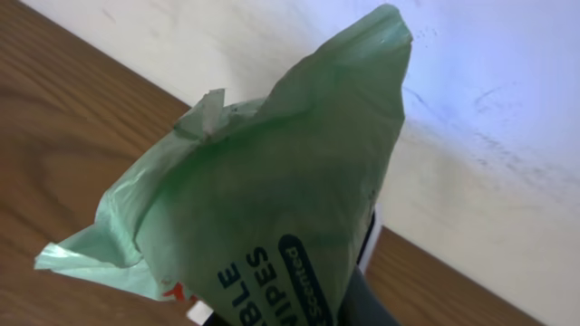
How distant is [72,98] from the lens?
0.786 feet

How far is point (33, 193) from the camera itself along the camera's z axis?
20.1 centimetres

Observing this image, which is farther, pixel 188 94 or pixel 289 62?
pixel 188 94

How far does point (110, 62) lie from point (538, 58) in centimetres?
31.4

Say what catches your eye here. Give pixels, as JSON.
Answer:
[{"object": "green wipes pouch", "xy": [271, 208]}]

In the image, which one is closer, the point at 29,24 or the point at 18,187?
the point at 18,187

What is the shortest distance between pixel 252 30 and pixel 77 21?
17.0 centimetres

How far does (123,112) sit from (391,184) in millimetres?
240

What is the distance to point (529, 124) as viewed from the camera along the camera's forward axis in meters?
0.167

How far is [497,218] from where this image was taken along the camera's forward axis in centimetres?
23.8

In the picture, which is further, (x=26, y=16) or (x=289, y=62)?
(x=26, y=16)

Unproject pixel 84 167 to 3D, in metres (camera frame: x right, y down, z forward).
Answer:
(-0.153, 0.004, 0.221)

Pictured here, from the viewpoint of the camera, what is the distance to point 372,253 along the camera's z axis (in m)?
0.290

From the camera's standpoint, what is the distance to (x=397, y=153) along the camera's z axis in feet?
0.741

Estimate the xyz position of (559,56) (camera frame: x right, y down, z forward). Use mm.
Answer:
(128, -49, 137)

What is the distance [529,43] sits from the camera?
13.7 centimetres

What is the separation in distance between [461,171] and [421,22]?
118 millimetres

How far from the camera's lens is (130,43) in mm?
245
